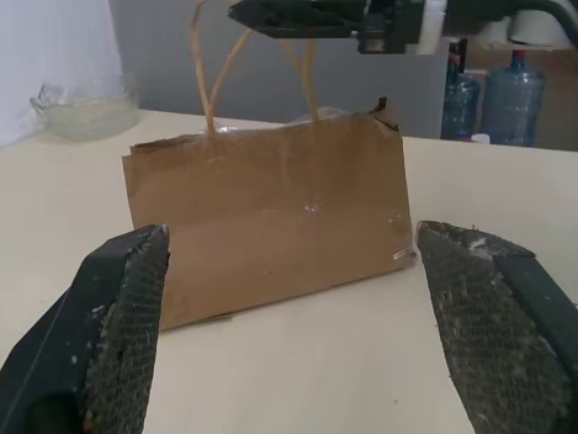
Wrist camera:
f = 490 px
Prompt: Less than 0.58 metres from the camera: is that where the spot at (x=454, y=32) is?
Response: Yes

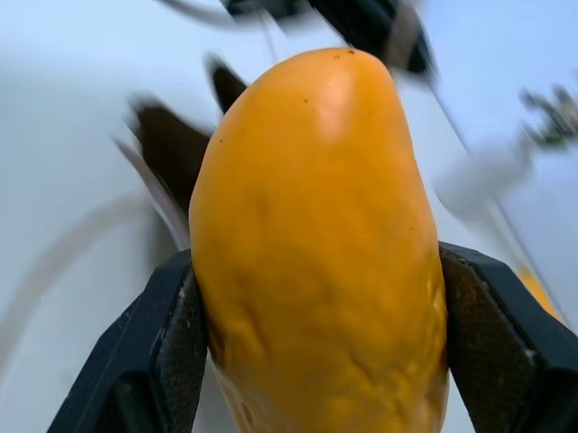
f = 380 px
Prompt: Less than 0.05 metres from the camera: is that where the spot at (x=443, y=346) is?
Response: No

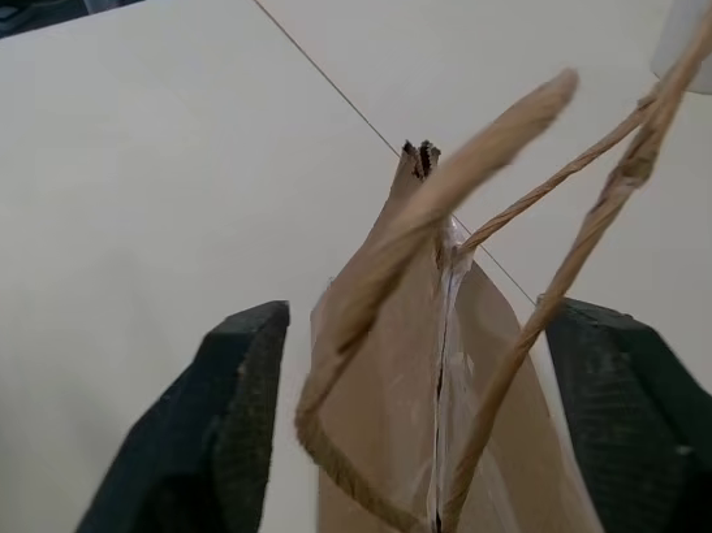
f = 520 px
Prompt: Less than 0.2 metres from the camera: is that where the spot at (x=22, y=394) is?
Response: No

